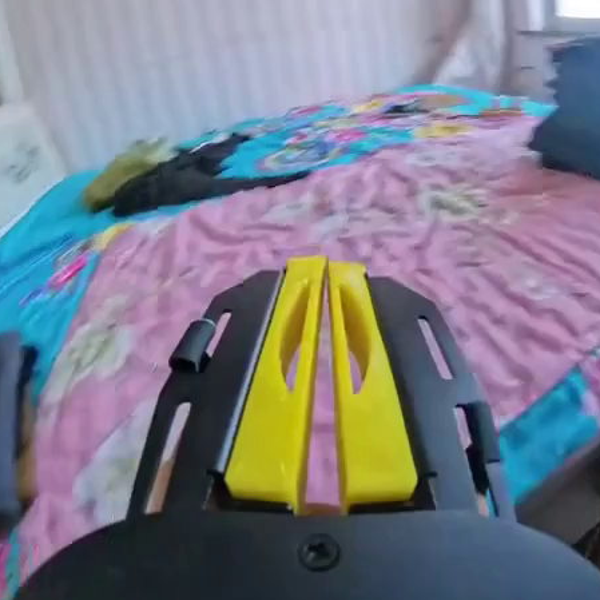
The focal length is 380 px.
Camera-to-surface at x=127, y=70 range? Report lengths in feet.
6.8 feet
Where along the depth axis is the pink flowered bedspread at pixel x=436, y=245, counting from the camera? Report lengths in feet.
2.5 feet
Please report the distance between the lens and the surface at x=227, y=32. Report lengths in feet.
6.9 feet
